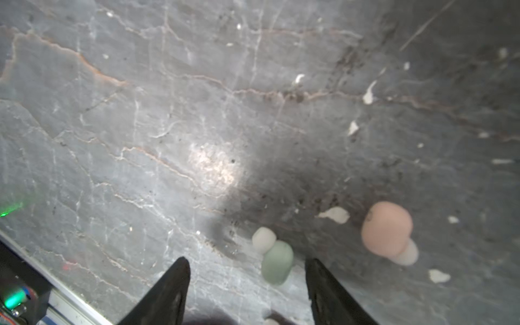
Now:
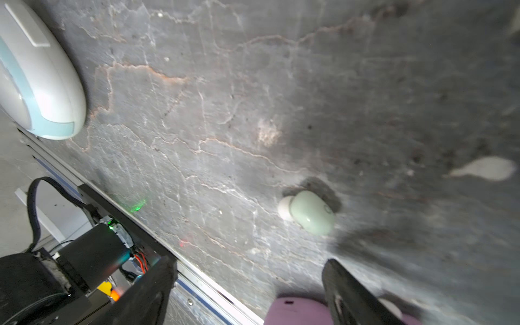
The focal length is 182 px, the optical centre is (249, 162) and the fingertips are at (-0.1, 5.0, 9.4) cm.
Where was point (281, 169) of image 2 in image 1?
[203, 193]
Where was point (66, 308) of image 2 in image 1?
out of view
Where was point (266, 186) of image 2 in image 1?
[187, 206]
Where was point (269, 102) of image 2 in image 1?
[203, 131]
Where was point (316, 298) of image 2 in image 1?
[216, 323]
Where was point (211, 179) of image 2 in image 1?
[128, 191]
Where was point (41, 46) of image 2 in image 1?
out of view
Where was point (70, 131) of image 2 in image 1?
out of view
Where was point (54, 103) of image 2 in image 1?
out of view
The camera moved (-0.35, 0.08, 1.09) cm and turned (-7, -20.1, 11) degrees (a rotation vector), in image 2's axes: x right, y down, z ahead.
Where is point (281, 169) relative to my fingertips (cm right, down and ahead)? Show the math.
Same point in image 1: (203, 193)
Lens distortion: small
With the camera's turn undone = (203, 193) rotated by (7, 20.1, -11) degrees = (272, 172)
Parallax in x = 272 − 281 = -9 px, too small to triangulate
Depth ≈ 9.7 cm
Right of the camera = (x − centre x) × depth ÷ focal length = (281 − 249) × 9.7 ÷ 182 = 1.7 cm
Down from the camera = (y − centre y) × depth ÷ focal length = (169 − 162) × 9.7 ÷ 182 = 0.4 cm
Offset = (right, down, depth) − fingertips = (1.7, 0.4, 9.7) − (-0.1, 5.0, 9.4) = (1.8, -4.6, 0.3) cm
Between the fingers? no
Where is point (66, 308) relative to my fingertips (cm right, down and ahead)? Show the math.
Same point in image 1: out of view, so can't triangulate
Depth ≈ 17.3 cm
Right of the camera ≈ -17.4 cm
Down from the camera ≈ 13.0 cm
Offset = (right, down, depth) − fingertips = (-17.4, 13.0, 17.3) − (-0.1, 5.0, 9.4) = (-17.3, 8.0, 7.9) cm
Between the fingers? no
